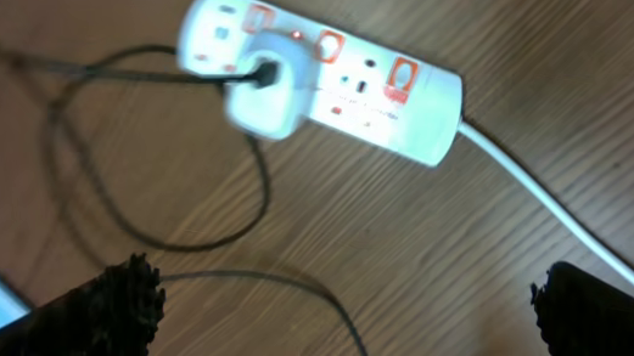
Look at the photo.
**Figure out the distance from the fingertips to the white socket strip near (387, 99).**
18.5 cm.

